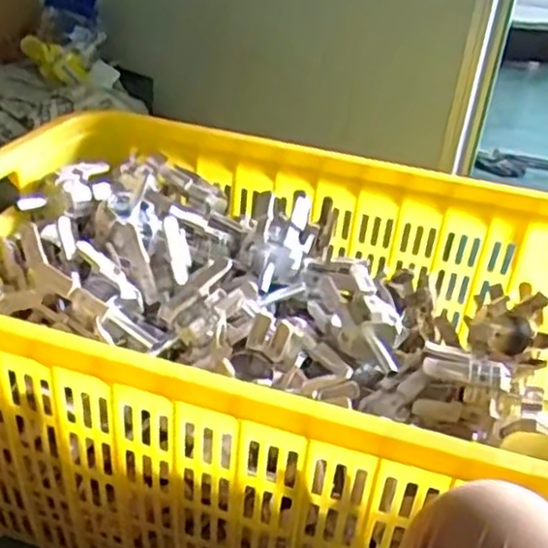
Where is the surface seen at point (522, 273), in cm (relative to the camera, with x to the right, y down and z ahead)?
(34.5, 0.1, 102.0)

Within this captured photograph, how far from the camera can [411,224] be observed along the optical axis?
1.076m

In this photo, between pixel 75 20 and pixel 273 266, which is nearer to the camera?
pixel 273 266

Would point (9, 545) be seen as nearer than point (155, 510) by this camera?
No

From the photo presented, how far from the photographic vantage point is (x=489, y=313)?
0.885 meters

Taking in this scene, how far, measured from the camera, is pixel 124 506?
0.775 meters

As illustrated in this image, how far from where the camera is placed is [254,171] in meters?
1.127

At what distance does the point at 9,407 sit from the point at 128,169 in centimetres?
45.6

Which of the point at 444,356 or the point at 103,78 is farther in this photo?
the point at 103,78

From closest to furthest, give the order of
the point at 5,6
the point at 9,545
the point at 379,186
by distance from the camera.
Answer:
the point at 9,545 → the point at 379,186 → the point at 5,6

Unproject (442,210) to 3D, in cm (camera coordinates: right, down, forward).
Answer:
(23.8, -8.7, 104.2)

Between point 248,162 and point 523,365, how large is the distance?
50.9cm

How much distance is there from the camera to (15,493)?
2.748ft

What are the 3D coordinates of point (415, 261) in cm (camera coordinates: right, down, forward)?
(21.3, -1.6, 110.4)

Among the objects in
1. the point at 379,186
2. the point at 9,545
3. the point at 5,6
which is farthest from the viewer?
the point at 5,6

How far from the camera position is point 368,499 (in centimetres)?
64.9

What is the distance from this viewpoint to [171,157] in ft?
3.771

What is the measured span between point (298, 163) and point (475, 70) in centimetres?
117.0

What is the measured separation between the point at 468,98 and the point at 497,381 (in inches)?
61.42

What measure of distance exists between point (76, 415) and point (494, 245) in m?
0.621

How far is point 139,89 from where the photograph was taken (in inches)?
72.63

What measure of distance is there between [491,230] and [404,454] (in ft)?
1.769

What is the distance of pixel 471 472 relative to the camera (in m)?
0.553
